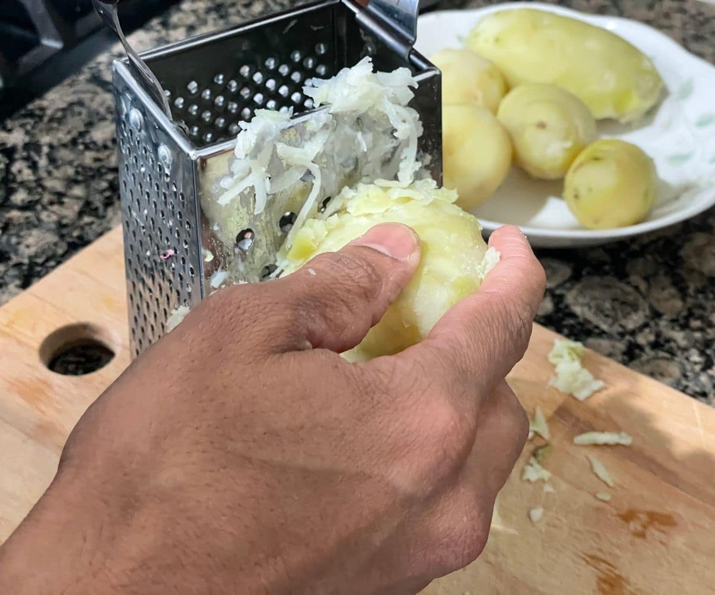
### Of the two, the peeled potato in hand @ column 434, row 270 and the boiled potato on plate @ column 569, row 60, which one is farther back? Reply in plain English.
Between the boiled potato on plate @ column 569, row 60 and the peeled potato in hand @ column 434, row 270, the one that lies farther from the camera is the boiled potato on plate.

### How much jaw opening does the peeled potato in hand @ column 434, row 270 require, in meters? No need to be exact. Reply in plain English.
From the image, the width of the peeled potato in hand @ column 434, row 270 is estimated at 0.07 m.

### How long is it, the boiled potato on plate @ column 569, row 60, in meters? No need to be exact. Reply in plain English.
The real-world length of the boiled potato on plate @ column 569, row 60 comes to approximately 0.11 m.

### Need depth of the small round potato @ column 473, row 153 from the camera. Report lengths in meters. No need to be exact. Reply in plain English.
The z-distance from the camera to the small round potato @ column 473, row 153 is 0.56 m.

